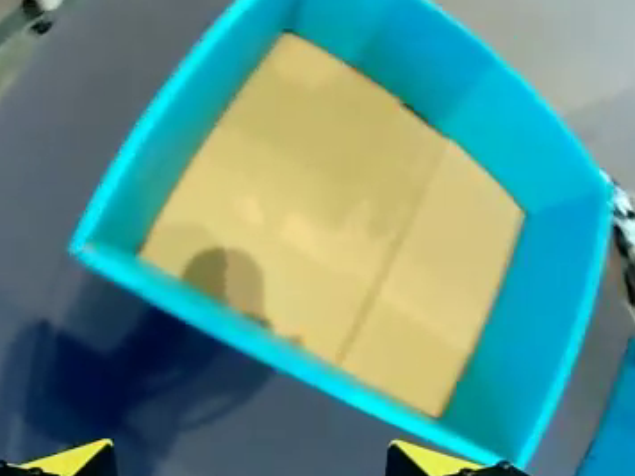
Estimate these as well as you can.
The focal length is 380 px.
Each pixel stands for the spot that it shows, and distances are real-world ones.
The spot at pixel x=255, y=163 and the spot at pixel x=512, y=73 are 0.250 m apart.
Looking through the camera, the spot at pixel x=512, y=73 is about 0.276 m away.
In camera coordinates, the spot at pixel x=346, y=236 has a depth of 0.359 m.
